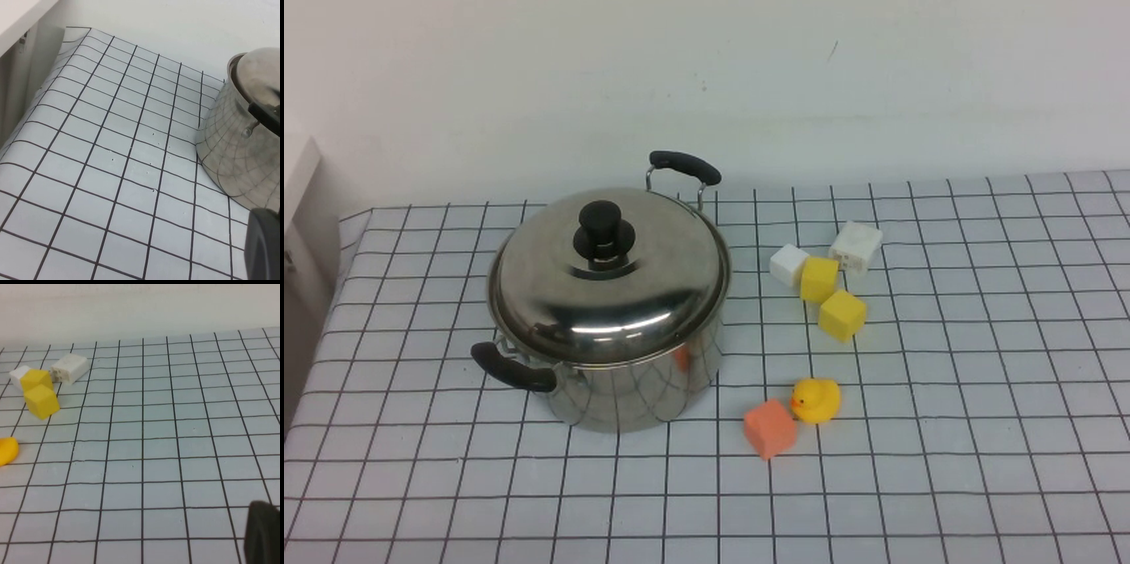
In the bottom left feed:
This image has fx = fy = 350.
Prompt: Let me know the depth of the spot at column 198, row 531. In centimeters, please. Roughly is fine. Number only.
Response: 39

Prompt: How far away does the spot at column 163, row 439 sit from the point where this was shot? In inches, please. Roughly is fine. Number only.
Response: 20

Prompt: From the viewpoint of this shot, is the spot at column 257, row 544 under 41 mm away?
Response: no

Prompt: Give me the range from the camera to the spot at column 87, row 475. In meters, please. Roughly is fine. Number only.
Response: 0.47

